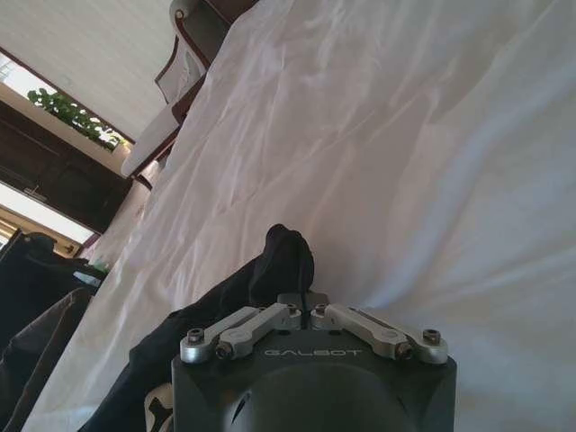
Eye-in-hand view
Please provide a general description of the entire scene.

The photograph presents a tilted indoor view in which a dark gripper is positioned at a piece of black fabric on a broad, wrinkled white sheet. In the background, there is upholstered seating with a wooden frame, along with dark wooden panelling and green foliage. Further dark material is visible at the left edge.

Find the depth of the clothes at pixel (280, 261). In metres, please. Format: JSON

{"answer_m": 0.23}

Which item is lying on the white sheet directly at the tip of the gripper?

A piece of black fabric

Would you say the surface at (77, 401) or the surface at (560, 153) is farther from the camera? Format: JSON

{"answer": "surface at (77, 401)"}

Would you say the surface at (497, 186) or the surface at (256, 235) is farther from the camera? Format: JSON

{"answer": "surface at (256, 235)"}

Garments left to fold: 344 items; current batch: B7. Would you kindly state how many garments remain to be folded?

There are 344 items left to fold.

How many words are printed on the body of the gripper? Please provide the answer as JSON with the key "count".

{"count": 1}

